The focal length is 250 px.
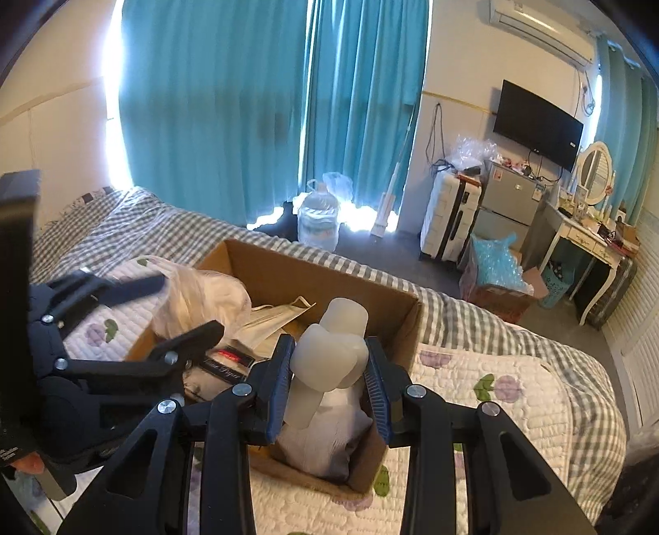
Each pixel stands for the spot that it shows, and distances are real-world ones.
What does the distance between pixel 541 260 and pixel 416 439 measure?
193.9 centimetres

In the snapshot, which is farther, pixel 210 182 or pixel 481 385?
pixel 210 182

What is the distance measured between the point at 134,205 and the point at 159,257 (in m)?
0.335

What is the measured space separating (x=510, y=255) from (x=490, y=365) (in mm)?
1123

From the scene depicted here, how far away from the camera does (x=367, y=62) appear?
140.9 centimetres

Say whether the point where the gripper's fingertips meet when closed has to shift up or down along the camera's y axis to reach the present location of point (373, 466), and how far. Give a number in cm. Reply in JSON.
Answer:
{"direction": "down", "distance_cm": 9.4}

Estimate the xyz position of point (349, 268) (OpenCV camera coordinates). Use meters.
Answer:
(0.035, -0.013, 0.417)

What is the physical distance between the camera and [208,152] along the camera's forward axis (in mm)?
1131

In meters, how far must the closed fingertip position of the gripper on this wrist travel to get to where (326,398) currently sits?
0.108

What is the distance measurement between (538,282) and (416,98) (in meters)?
1.543

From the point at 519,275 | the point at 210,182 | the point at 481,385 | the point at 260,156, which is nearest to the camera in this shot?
the point at 481,385

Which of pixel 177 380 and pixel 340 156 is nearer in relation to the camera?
pixel 177 380

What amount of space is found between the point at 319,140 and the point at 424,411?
7.165 ft

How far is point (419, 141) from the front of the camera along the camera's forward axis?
5.270ft

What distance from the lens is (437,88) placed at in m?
1.316

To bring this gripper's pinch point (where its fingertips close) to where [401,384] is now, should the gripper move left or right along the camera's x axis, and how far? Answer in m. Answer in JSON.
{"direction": "right", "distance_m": 0.024}

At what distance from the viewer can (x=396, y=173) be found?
1828mm

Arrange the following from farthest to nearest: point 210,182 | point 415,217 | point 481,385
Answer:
point 415,217, point 210,182, point 481,385

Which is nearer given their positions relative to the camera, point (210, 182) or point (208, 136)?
point (208, 136)

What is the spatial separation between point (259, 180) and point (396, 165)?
1.043 meters

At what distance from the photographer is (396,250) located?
5.903 ft

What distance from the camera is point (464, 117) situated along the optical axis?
1344 mm

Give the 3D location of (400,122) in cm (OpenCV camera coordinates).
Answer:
(55.9, -118.5, 164.6)

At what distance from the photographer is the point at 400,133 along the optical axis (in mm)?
1690

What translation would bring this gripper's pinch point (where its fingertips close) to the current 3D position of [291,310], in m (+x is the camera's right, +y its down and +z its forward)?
(-0.041, 0.000, 0.143)

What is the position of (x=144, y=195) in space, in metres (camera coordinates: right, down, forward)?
(-0.589, -0.260, 0.627)

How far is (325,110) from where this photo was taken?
173.1 centimetres
